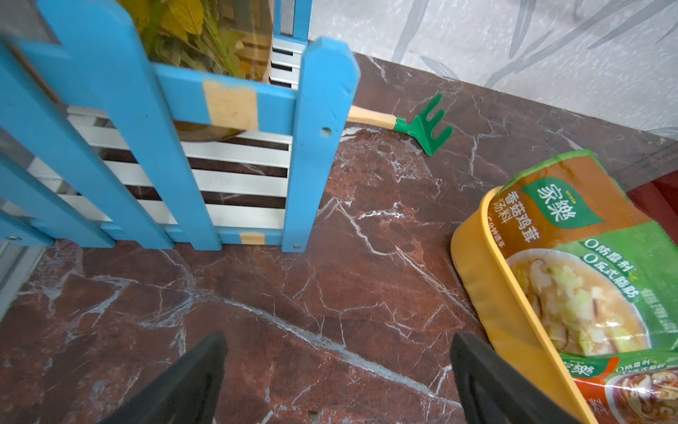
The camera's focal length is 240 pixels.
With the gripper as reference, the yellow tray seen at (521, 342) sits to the right.
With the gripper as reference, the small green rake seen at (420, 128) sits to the right.
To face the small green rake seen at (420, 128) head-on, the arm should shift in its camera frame up.
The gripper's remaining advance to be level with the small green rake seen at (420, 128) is twenty-nine centimetres.
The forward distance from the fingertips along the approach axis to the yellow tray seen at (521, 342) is six centimetres.
